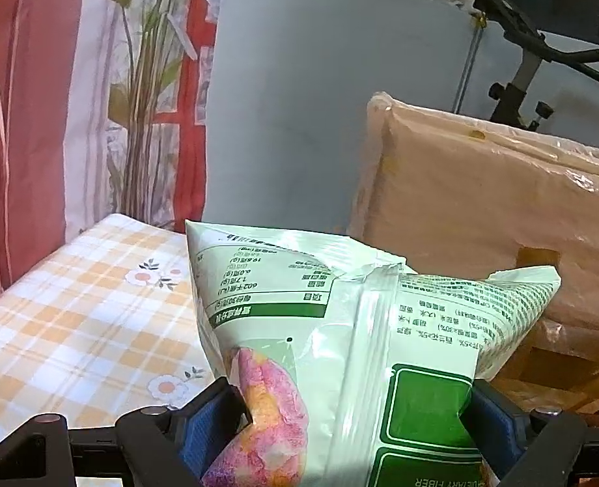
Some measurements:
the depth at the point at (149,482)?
2.8 in
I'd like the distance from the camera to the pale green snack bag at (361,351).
4.8 in
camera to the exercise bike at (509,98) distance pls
52.0 in
